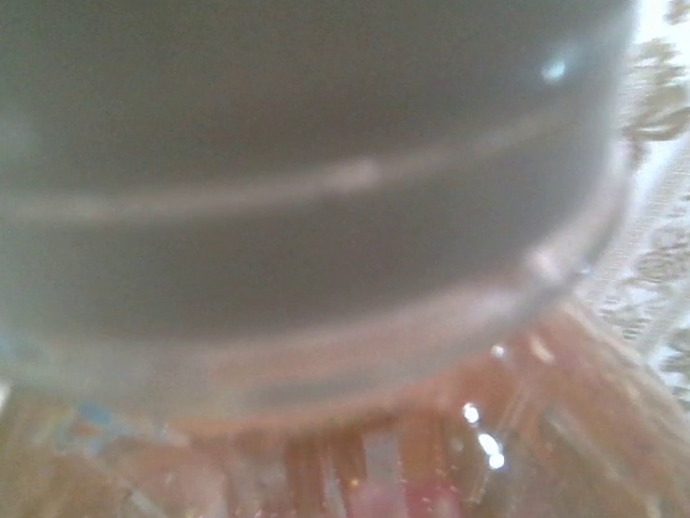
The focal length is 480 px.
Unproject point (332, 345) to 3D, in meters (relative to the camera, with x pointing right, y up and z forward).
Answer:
(-0.005, -0.033, 0.180)

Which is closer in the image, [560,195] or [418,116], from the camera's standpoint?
[418,116]

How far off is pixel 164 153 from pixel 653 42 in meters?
0.228

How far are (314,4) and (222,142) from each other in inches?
1.98

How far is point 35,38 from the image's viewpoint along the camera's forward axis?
134 millimetres

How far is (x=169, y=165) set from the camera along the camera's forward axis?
153 mm

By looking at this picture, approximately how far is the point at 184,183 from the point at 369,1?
81mm

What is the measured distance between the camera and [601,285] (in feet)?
1.035

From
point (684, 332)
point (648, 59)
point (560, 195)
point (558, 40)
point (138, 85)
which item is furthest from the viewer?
point (684, 332)

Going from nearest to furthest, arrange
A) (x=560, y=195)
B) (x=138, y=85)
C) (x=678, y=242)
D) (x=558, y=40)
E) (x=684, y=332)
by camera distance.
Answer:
(x=138, y=85), (x=558, y=40), (x=560, y=195), (x=678, y=242), (x=684, y=332)

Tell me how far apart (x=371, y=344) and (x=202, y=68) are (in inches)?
4.37

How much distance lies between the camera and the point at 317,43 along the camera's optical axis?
14.7cm

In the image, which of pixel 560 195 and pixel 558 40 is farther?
pixel 560 195

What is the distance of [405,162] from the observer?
16.7 cm

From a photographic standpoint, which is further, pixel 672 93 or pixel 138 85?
pixel 672 93

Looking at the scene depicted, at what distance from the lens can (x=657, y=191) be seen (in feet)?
0.894

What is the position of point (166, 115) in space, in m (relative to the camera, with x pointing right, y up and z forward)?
(-0.056, 0.045, 0.148)

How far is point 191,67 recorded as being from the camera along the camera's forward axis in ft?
0.471

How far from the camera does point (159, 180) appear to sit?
0.505 ft

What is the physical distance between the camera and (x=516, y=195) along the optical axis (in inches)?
7.36

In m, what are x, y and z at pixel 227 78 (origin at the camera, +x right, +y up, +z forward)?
(-0.036, 0.056, 0.146)
